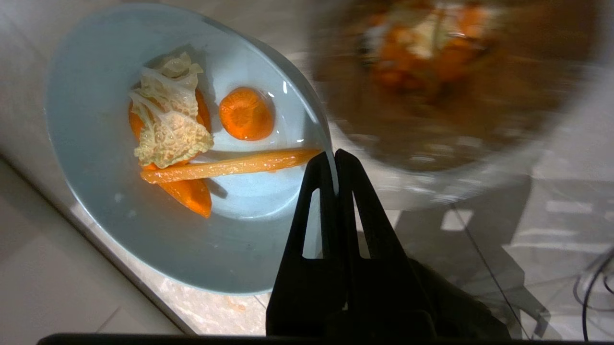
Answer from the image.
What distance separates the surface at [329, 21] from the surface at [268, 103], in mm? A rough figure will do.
442 mm
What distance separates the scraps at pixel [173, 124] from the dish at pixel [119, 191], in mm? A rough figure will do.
43 mm
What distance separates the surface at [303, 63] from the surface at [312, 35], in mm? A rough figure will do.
48 mm
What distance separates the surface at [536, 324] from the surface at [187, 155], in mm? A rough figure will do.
859 mm
